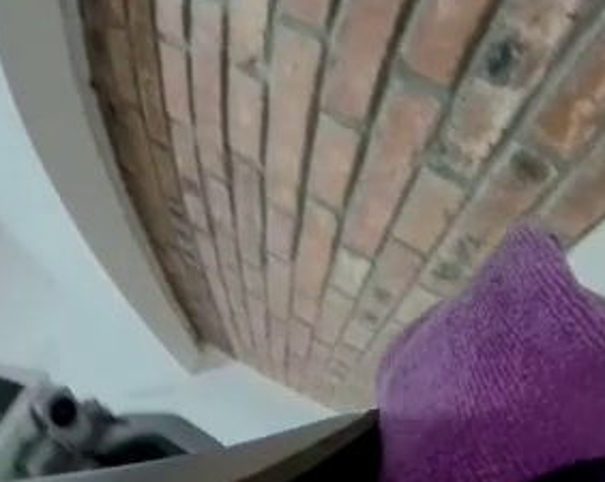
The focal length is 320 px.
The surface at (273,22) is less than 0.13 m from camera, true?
nope
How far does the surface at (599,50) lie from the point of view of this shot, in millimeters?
143 mm
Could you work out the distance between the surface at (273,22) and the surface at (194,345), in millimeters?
1227 mm
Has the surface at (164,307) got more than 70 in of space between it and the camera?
nope
